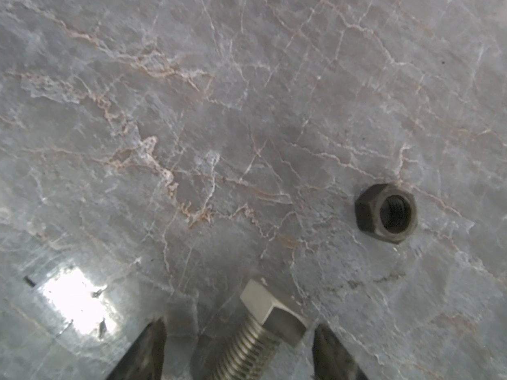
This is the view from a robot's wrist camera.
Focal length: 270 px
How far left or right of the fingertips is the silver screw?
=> right by 3 mm
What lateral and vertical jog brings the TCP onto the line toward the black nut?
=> right by 64 mm, up by 24 mm
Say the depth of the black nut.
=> approx. 116 mm
